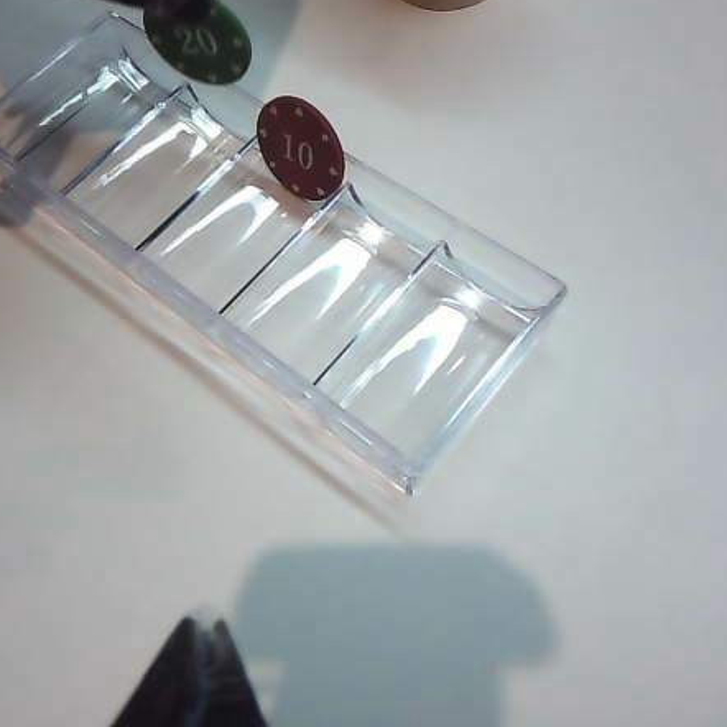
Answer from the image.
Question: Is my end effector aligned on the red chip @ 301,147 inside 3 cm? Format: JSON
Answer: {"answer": true}

